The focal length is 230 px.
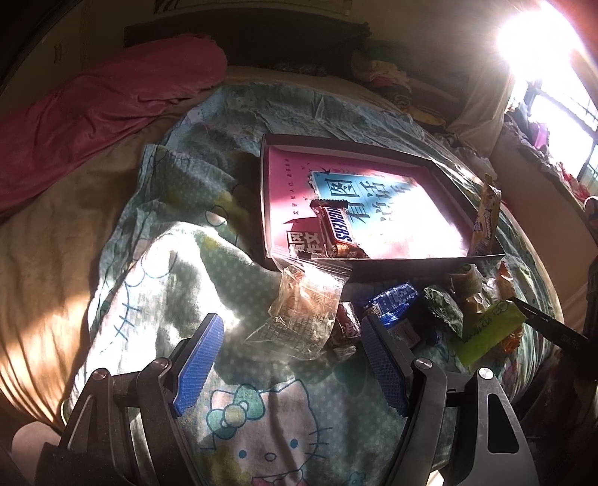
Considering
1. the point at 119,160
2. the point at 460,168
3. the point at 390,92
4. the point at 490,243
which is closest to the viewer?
the point at 490,243

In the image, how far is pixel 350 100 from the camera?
2.424 ft

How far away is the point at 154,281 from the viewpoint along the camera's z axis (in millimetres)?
139

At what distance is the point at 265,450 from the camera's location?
0.346 ft

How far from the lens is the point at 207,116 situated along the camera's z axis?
41.5cm

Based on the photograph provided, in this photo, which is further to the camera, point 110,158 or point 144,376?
point 110,158

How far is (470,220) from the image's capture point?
0.882 ft

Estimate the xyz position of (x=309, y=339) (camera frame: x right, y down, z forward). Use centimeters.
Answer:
(0.9, 4.9, 12.8)

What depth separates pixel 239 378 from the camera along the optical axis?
0.407 feet

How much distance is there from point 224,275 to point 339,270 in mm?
81

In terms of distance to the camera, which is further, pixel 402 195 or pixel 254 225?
pixel 402 195

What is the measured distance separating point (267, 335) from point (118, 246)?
0.168 meters

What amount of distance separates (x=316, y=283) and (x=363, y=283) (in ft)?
0.206

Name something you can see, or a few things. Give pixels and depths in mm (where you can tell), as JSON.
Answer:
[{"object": "box", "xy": [411, 267], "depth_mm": 179}, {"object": "small red candy", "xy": [345, 329], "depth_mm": 145}, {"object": "blue packet", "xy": [392, 303], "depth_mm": 162}, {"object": "chocolate bar", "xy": [336, 232], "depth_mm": 196}, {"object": "light green bar", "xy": [486, 332], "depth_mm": 147}, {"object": "pink quilt", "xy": [111, 108]}]

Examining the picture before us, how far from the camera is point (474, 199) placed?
33.0cm

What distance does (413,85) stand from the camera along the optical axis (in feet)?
3.902

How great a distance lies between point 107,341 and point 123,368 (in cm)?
2.1

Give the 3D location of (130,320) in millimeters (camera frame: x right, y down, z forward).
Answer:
(-112, 44, 125)
